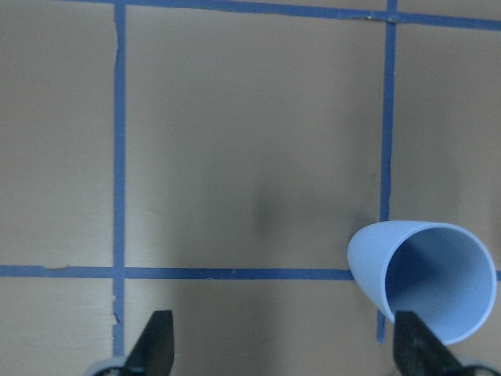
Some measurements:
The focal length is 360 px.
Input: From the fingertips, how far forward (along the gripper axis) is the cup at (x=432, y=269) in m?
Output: Roughly 0.181 metres
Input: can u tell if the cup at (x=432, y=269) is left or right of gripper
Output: Right
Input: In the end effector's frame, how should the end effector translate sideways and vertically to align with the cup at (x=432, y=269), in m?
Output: Right 0.159 metres, down 0.039 metres
